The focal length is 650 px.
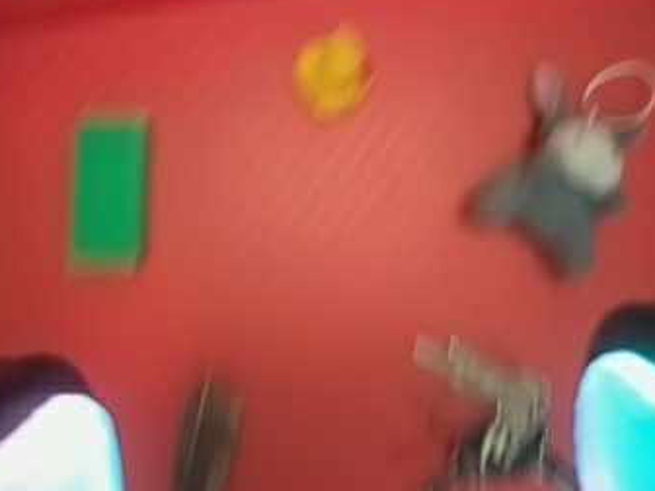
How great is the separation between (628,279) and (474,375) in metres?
0.083

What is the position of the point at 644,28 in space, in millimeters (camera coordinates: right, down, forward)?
(148, -100, 282)

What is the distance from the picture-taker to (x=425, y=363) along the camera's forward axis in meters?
0.285

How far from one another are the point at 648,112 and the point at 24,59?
0.930 ft

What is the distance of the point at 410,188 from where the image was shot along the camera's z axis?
284 millimetres

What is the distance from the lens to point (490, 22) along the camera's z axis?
282 millimetres

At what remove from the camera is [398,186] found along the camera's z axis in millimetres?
284

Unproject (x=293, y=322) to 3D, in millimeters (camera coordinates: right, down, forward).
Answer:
(-15, 33, 284)

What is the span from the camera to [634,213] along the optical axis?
286 millimetres

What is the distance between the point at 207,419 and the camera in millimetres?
278

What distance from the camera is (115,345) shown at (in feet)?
0.929

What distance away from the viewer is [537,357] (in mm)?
286

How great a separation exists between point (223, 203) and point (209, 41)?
0.072 meters

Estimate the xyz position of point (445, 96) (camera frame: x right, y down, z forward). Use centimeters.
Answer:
(5.3, -6.6, 28.3)

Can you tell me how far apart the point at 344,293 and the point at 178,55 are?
5.03 inches

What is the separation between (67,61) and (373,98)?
13.7 cm

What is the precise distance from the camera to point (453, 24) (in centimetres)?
28.2
